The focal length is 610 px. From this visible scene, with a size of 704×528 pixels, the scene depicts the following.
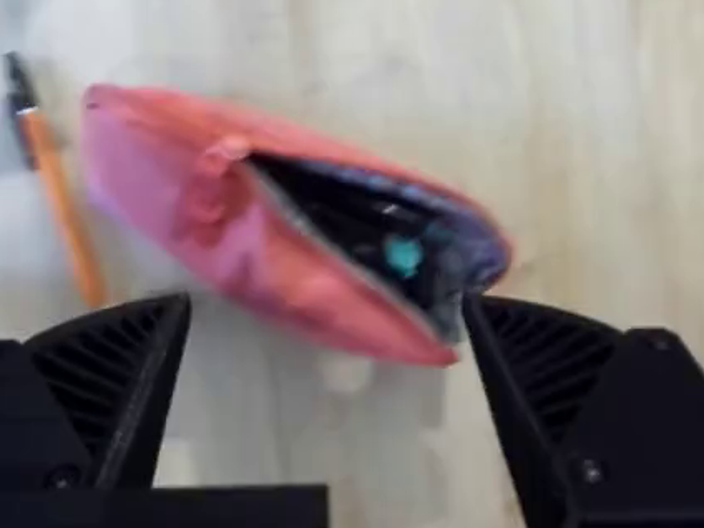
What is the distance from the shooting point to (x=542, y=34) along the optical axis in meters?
0.394

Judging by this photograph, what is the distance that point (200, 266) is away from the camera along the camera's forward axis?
1.030 ft

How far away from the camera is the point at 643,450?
13.7 centimetres

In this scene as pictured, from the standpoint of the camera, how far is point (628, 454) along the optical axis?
13.7cm

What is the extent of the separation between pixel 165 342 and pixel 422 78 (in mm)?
264

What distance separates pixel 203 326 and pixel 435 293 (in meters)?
0.136

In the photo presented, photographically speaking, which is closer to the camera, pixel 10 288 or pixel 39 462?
pixel 39 462

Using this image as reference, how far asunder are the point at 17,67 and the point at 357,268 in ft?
0.720

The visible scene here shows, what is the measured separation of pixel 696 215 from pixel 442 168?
0.590 ft

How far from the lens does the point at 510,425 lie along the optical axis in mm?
167

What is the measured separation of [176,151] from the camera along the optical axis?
0.268 m

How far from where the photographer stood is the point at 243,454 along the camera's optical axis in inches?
14.14

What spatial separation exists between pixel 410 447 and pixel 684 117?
0.931 ft

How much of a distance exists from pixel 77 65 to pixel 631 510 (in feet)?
1.113

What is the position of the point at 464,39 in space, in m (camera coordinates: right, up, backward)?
(0.069, 0.141, -0.383)

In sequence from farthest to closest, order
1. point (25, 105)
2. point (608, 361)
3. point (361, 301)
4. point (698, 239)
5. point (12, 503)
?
point (698, 239)
point (25, 105)
point (361, 301)
point (608, 361)
point (12, 503)

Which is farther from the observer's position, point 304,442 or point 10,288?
point 304,442

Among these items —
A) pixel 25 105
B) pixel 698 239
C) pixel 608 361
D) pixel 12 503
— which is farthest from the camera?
pixel 698 239

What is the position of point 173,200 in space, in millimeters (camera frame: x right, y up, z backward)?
(-86, 31, -287)

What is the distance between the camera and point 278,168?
28.7cm

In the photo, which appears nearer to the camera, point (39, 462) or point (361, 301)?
point (39, 462)

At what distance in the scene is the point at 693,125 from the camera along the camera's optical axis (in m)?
0.418

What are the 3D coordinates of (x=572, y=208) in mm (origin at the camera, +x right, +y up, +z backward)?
(141, 36, -400)
